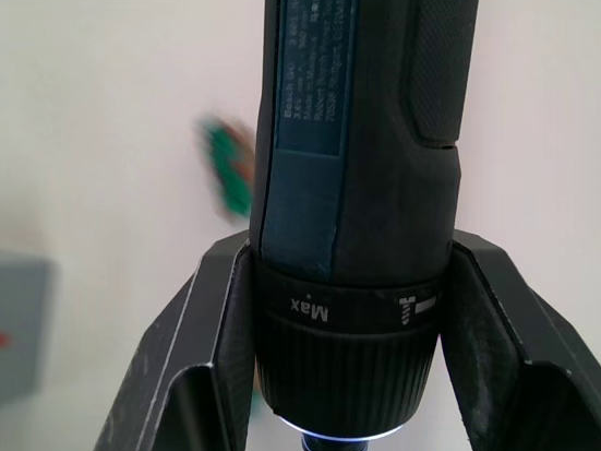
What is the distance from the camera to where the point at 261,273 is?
78 mm

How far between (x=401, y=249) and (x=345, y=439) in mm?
41

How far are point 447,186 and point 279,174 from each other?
0.028 metres

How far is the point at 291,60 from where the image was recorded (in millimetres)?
67

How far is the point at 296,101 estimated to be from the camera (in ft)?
0.223

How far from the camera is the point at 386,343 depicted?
0.243 feet

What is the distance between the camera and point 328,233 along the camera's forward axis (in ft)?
0.227

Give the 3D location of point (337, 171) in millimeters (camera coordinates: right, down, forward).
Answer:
(6, -8, 67)

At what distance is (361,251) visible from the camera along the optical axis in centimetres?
6.9

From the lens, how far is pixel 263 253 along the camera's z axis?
78 mm

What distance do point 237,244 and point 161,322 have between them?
0.022 metres

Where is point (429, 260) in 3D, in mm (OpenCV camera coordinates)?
(22, 6, 72)

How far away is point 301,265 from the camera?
0.073 meters

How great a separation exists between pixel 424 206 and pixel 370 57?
2.5 cm

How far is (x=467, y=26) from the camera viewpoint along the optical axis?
6.5cm

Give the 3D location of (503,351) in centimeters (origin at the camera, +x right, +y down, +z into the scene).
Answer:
(2.9, 1.8, 6.1)

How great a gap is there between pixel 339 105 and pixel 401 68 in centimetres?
1.1

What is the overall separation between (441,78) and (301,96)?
22 mm
